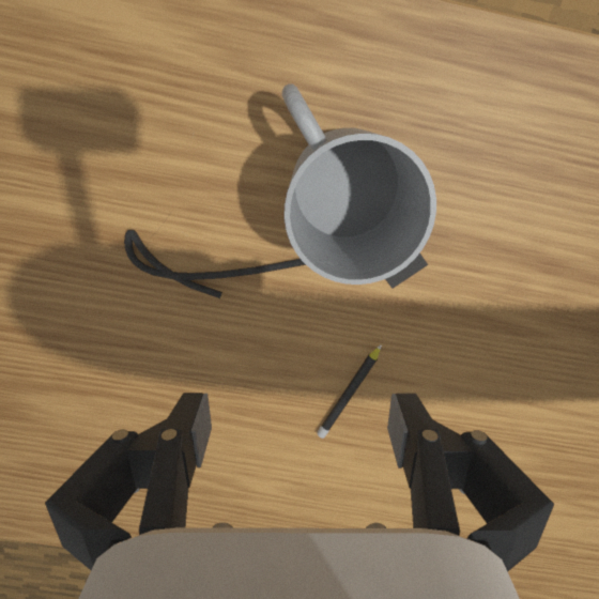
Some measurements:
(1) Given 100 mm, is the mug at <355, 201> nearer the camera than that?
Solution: No
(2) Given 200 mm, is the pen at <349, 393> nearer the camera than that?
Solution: No
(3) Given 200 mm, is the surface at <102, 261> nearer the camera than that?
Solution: No
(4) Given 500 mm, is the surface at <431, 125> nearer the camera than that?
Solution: Yes
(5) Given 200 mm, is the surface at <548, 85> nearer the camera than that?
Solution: No
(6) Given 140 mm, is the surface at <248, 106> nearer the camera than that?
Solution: No
